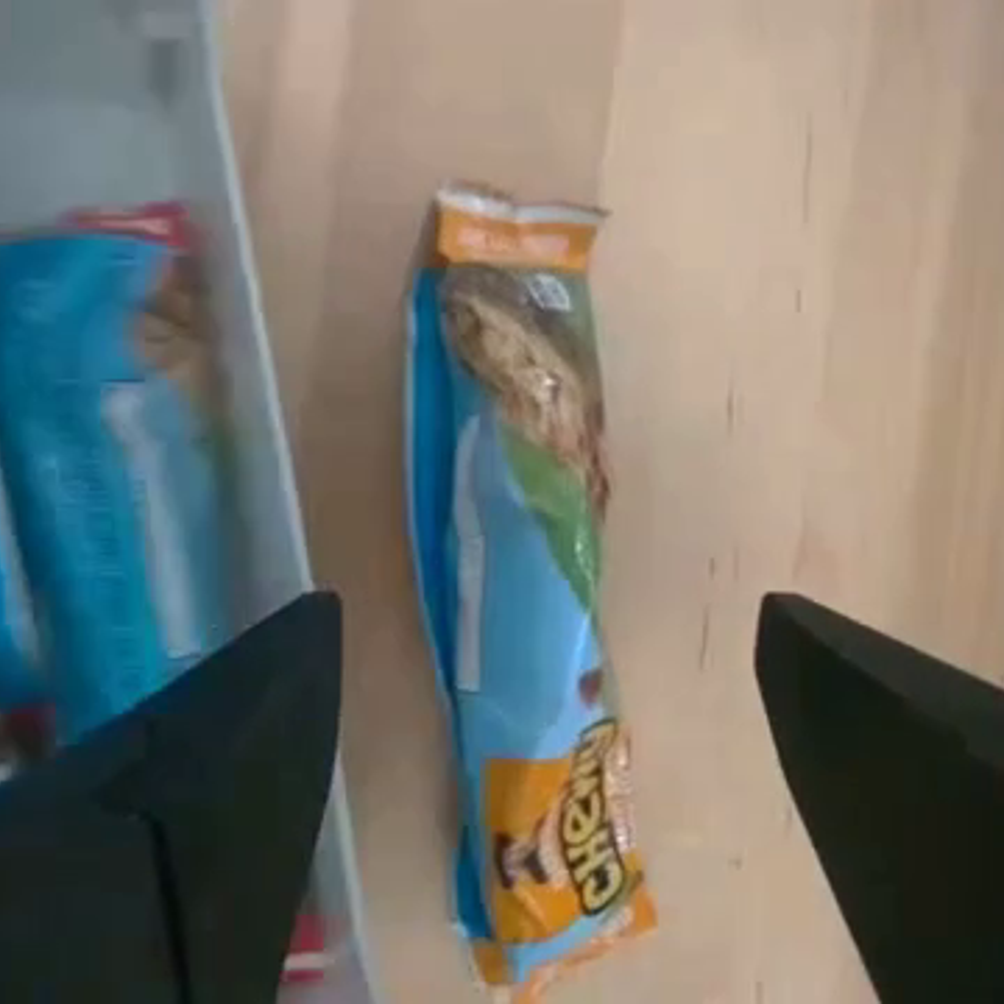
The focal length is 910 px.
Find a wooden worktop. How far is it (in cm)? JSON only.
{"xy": [849, 280], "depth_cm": 16.7}
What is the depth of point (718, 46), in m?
0.161
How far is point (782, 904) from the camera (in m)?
0.176
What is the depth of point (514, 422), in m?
0.135
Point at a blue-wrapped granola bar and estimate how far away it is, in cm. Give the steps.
Position in the image: (522, 570)
Opposite edges: (419, 600), (600, 586)
Span in pixels = √((600 − 419)² + (600 − 586)²) = 182 px
True span ≈ 3.0 cm
Distance from the camera = focal length × true span ÷ span in pixels = 910 × 3.0 ÷ 182 = 15.0 cm
